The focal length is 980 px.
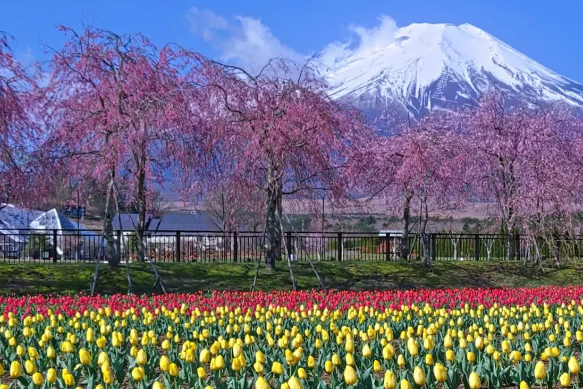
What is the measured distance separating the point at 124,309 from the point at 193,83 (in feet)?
47.9

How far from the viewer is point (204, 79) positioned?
27718mm

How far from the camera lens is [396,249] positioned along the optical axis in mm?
39087

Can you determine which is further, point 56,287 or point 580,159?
point 580,159

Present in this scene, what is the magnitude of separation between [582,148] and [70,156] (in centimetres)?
2423

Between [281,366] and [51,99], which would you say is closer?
[281,366]

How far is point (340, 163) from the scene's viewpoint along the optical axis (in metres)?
31.0

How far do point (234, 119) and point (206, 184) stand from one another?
3810 mm

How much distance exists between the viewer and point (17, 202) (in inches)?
1460

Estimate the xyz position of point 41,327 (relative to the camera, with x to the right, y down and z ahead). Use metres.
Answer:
(-2.74, 1.48, 11.41)

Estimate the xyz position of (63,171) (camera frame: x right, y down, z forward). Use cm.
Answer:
(-587, -60, 2683)

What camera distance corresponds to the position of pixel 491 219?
37.0 meters

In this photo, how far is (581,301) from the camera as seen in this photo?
14.7 meters

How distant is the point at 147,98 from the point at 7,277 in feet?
16.6

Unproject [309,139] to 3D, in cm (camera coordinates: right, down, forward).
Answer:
(50, -148, 2665)

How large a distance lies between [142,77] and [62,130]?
2.61 m

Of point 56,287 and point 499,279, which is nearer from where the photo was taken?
point 56,287

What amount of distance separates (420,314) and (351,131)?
19.1 meters

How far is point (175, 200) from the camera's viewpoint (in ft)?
171

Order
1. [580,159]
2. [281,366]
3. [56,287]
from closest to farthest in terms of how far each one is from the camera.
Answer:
[281,366]
[56,287]
[580,159]

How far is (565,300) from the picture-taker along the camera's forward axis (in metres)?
15.0

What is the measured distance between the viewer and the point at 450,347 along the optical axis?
9.69m

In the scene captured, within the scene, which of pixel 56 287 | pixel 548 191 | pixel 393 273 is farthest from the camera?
pixel 548 191
